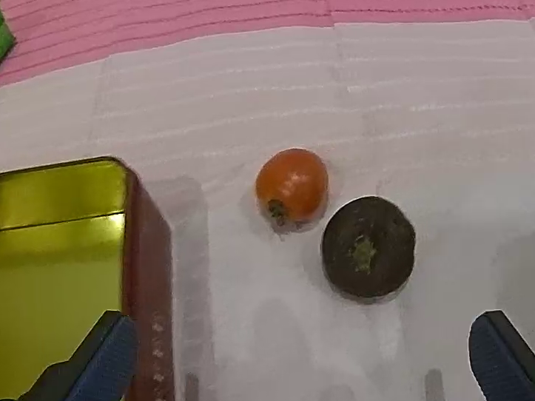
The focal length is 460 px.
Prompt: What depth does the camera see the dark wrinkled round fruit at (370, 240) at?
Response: 17.6 centimetres from the camera.

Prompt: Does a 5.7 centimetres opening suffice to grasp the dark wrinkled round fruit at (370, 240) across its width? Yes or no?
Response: yes

